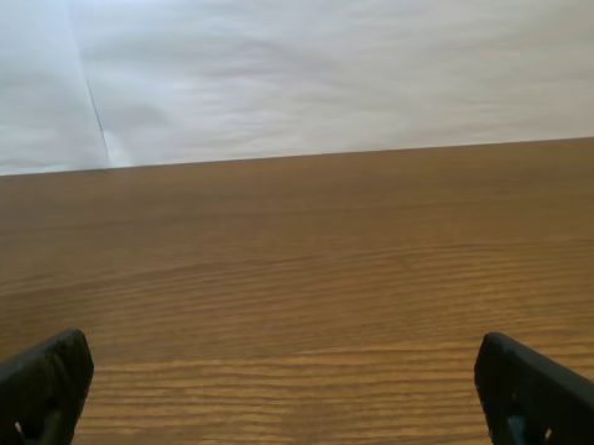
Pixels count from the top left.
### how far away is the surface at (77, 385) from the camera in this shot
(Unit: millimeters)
90 millimeters

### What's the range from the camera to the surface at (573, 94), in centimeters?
62.4 centimeters

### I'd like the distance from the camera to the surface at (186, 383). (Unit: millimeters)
289 millimeters

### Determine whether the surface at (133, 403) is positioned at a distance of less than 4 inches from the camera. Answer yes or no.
no

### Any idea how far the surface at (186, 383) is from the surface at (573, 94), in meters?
0.674 meters

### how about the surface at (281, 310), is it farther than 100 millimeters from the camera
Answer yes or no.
yes

